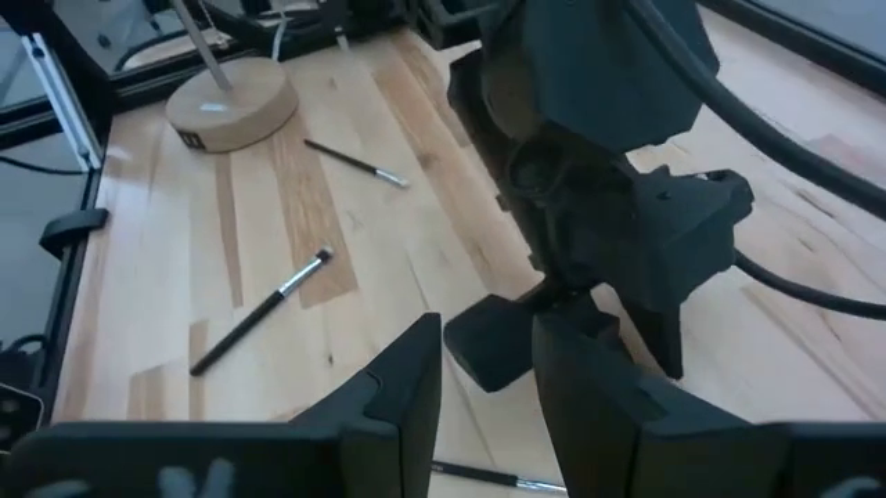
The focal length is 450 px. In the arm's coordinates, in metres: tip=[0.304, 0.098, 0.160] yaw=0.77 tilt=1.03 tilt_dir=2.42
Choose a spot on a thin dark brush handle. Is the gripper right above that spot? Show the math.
Thin dark brush handle: pixel (274, 298)
Where the gripper would land: (503, 480)
Offset right in the image ≈ -0.166 m
Offset up in the image ≈ 0.132 m
Image right, in the arm's axes = (cos(yaw), sin(yaw)) = (cos(0.77), sin(0.77)) = (0.718, 0.696)
Image up, in the arm's axes = (-sin(yaw), cos(yaw)) = (-0.696, 0.718)
Move = offset right * image right + offset up * image up = -0.166 * (0.718, 0.696) + 0.132 * (-0.696, 0.718) = (-0.211, -0.021) m
Target = tip + move = (0.304, 0.098) + (-0.211, -0.021) = (0.093, 0.077) m
Distance to move = sqrt((-0.211)^2 + (-0.021)^2) = 0.212 m
Lined up (within 0.02 m)? 0.212 >= 0.02, so no
